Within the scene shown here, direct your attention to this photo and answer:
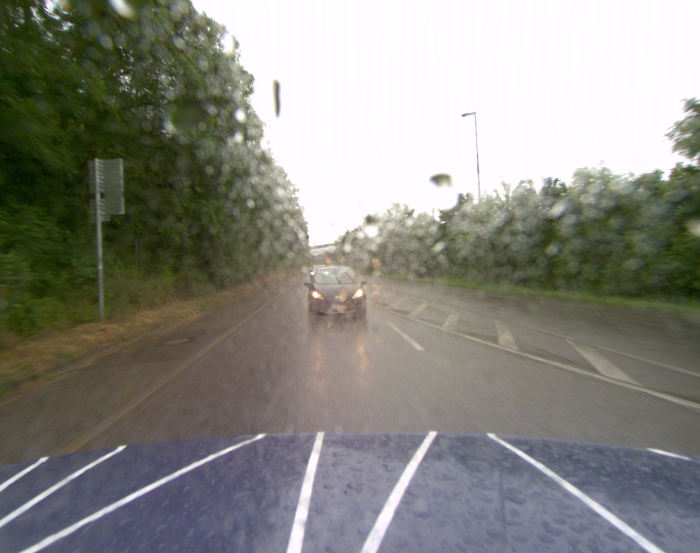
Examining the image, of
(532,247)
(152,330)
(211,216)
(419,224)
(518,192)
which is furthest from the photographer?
(419,224)

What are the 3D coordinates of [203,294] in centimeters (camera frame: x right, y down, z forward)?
(-633, 76, 1367)

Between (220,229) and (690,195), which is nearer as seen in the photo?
(690,195)

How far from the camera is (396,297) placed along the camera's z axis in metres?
15.5

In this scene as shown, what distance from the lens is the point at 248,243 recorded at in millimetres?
21189

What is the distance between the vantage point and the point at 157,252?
13231mm

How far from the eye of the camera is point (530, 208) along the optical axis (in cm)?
1813

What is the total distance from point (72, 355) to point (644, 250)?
15324 mm

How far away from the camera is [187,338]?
753 centimetres

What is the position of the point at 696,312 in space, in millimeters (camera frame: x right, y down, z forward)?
(8289, 842, 8839)

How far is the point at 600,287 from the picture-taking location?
1330cm

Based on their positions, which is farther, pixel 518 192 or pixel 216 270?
pixel 518 192

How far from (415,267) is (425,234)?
331 centimetres

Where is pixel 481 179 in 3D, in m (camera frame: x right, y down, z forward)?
(7.15, -5.39, 18.94)

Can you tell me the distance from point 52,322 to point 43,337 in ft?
1.35

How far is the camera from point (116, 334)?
723 centimetres

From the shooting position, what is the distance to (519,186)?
56.6ft

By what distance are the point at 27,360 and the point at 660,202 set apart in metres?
17.9

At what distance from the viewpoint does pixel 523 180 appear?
764 inches

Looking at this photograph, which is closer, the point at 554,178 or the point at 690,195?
the point at 690,195

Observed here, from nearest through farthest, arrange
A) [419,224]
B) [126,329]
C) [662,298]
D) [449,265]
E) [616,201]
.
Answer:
[126,329]
[662,298]
[616,201]
[449,265]
[419,224]

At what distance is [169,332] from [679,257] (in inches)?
569

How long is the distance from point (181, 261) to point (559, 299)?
15158 millimetres
